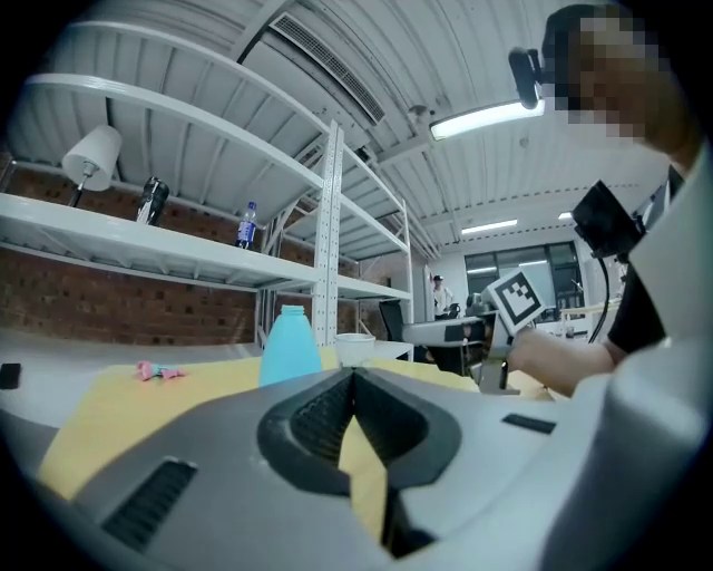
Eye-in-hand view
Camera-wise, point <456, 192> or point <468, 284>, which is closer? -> point <456, 192>
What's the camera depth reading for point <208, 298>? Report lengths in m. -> 0.77 meters
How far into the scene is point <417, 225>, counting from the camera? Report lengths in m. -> 2.92 meters
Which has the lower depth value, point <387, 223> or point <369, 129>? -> point <369, 129>
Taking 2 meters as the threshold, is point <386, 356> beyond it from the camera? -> no
